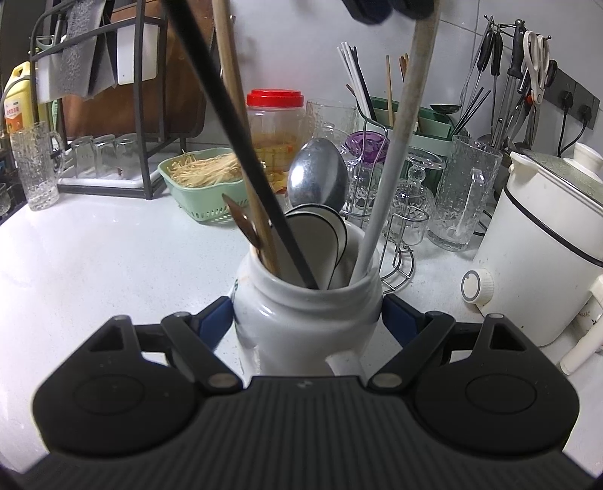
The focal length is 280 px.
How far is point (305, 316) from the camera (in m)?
0.104
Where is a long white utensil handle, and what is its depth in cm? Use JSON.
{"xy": [369, 244], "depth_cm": 10.1}
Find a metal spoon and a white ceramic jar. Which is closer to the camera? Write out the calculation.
Metal spoon: pixel (317, 179), depth ~ 14.7 cm
White ceramic jar: pixel (292, 330), depth ~ 10.4 cm
Compare the depths: 10.4 < 14.7
Closer: white ceramic jar
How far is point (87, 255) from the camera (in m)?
0.280
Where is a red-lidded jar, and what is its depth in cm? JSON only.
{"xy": [275, 111], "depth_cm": 38.8}
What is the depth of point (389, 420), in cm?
4.2
